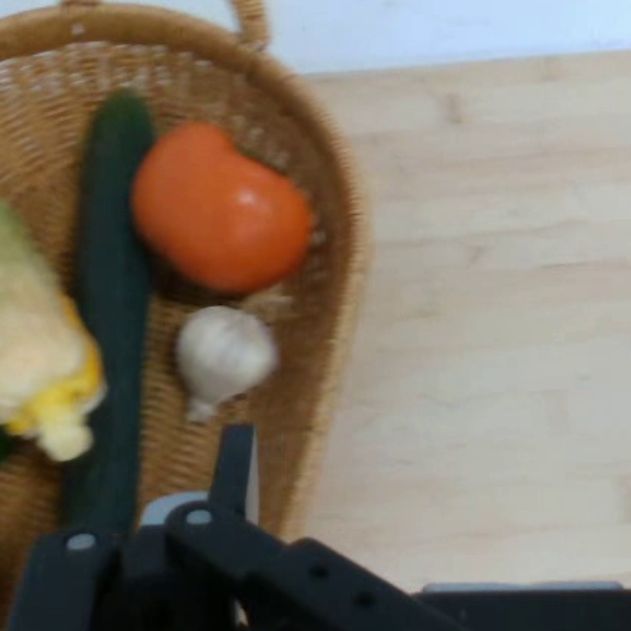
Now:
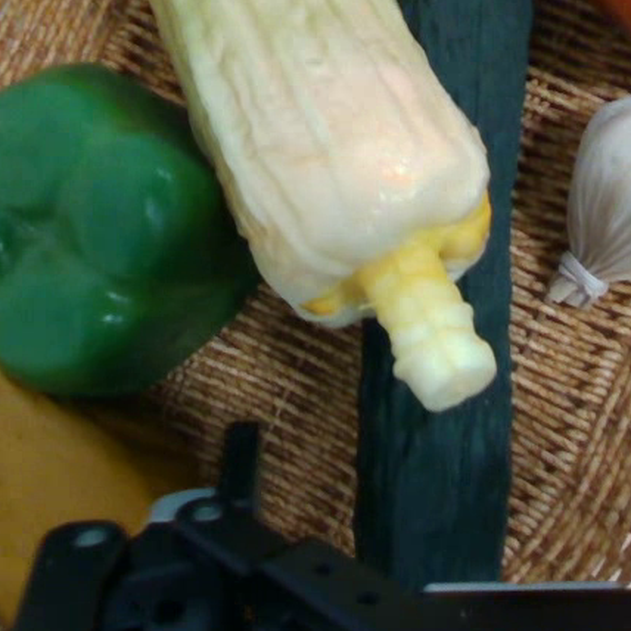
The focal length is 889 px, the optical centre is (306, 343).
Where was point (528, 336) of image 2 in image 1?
[182, 444]
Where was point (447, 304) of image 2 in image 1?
[64, 413]
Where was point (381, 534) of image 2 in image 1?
hidden
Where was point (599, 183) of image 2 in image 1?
[184, 354]
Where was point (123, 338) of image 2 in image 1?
out of view
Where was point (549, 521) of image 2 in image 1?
hidden
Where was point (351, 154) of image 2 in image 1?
[13, 353]
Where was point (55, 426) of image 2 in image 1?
out of view
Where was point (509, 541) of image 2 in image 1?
hidden
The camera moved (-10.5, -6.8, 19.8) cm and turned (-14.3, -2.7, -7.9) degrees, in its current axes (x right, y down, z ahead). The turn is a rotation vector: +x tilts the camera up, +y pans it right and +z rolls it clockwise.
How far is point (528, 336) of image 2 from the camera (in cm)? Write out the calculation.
Match in image 1: (182, 444)
Lens distortion: small
With the camera's turn undone = (182, 444) rotated by (14.3, 2.7, 7.9) degrees = (227, 206)
Shift in x = 227 - 528 = -301 px
Pixels from centre = 227 - 306 = -79 px
Depth = (focal length × move right - pixels from centre × move ahead) / shift = (889 × (-10.5) - (-79) × 19.8) / (-301) = (-9334.5 - (-1564.2)) / (-301) = -7770.3 / (-301) = 25.8 cm
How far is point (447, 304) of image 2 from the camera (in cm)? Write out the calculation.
Match in image 1: (64, 413)
Lens distortion: small
With the camera's turn undone = (64, 413) rotated by (14.3, 2.7, 7.9) degrees = (113, 159)
Shift in x = 113 - 447 = -334 px
Pixels from centre = 113 - 306 = -193 px
Depth = (focal length × move right - pixels from centre × move ahead) / shift = (889 × (-10.5) - (-193) × 19.8) / (-334) = (-9334.5 - (-3821.4)) / (-334) = -5513.1 / (-334) = 16.5 cm
